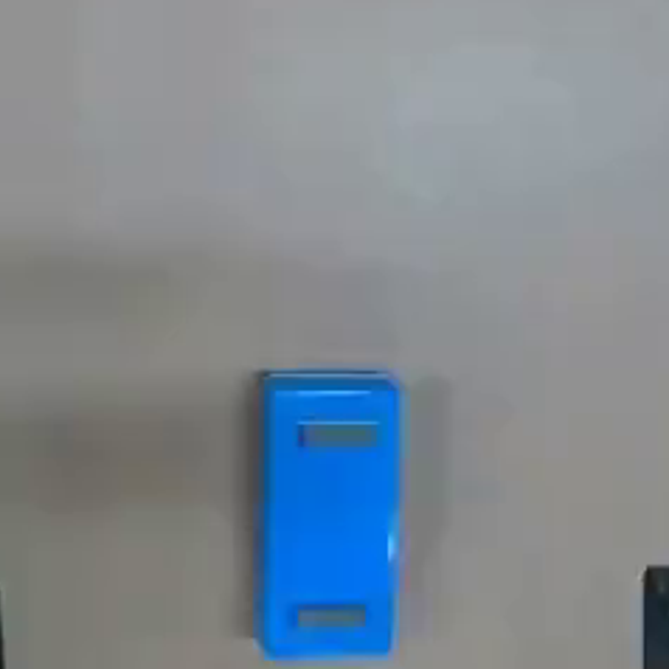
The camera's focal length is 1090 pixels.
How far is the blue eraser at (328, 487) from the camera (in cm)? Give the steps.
Real size ≈ 11.1 cm
Opposite edges: (325, 657), (331, 373)
Size in the image = √((331 − 325)² + (657 − 373)²) = 284 px
Distance = focal length × real size / size in the image = 1090 × 11.1 / 284 = 42.6 cm
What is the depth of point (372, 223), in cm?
45.4
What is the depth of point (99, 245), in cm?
44.4
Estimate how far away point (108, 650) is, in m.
0.448
